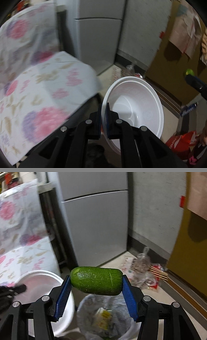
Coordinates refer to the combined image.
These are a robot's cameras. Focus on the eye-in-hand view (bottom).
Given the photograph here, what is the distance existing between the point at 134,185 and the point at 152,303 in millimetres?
909

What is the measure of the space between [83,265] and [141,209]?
66.2cm

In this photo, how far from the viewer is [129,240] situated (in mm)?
1081

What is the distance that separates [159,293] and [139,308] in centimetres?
78.3

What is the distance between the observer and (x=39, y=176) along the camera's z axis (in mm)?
507

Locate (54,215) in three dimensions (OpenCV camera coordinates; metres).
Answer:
(-0.337, -0.280, 0.652)

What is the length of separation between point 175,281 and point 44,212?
114.1cm

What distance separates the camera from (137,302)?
2.92 inches

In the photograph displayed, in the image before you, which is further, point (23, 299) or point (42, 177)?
point (42, 177)

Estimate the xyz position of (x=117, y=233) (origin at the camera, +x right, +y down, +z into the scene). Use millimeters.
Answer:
(116, -181, 865)

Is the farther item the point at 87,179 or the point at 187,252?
the point at 187,252

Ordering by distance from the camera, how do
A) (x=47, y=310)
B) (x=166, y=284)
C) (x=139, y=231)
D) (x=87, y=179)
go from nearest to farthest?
(x=47, y=310), (x=87, y=179), (x=166, y=284), (x=139, y=231)

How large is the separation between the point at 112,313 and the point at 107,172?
84.0cm

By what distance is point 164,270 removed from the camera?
820 mm

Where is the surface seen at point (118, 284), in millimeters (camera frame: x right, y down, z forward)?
(16, 30, 109)

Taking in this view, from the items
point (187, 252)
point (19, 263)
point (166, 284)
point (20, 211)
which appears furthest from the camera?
point (166, 284)

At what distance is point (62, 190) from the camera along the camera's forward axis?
452mm

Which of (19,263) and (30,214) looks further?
(30,214)

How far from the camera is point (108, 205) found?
26.15 inches

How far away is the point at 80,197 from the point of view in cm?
53.5

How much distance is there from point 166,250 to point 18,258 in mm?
985

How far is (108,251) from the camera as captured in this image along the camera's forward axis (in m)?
0.915

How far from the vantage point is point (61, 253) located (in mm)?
885
